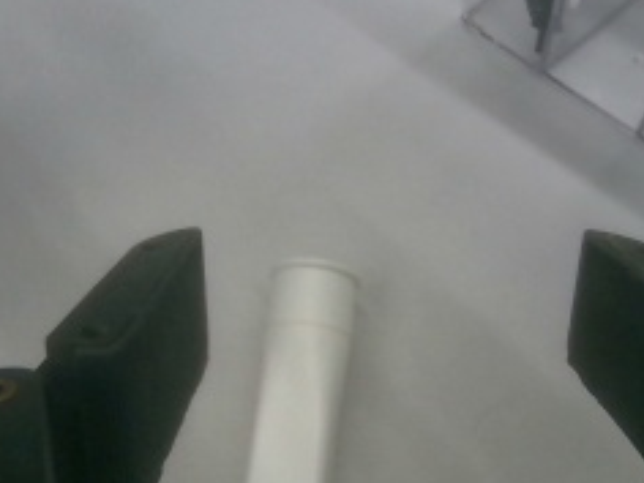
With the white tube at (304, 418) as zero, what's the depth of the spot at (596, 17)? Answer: 59 mm
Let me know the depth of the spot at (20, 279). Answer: 205 mm
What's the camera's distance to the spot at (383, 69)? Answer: 227 mm
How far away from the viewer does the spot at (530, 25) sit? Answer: 203 mm
